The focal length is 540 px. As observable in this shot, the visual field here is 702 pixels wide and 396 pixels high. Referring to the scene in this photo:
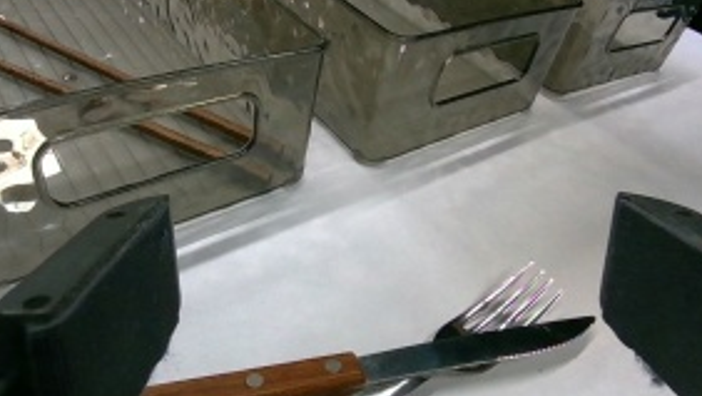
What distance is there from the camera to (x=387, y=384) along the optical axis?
0.623 ft

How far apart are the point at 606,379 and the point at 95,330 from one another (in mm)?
207

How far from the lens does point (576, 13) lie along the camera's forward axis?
0.32 meters

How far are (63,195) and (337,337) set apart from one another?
0.14 m

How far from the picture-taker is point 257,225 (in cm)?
24.5

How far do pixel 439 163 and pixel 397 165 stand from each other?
26 millimetres

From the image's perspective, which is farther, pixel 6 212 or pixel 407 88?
pixel 407 88

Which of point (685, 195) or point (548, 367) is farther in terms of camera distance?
point (685, 195)

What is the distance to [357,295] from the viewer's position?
0.742 feet

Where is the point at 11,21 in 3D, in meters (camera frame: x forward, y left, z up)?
(0.332, 0.214, 0.111)

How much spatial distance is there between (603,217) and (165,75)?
23.6 centimetres

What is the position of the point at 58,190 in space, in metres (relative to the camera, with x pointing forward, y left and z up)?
(0.237, 0.130, 0.003)

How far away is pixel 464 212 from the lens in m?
0.28

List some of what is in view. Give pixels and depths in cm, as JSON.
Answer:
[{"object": "wood-handled knife", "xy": [357, 367], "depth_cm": 18.7}]

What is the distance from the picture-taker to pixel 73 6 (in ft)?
1.18

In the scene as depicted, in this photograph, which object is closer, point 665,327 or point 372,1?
point 665,327

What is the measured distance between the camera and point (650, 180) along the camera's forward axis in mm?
330

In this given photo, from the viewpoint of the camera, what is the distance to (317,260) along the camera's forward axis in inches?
9.29
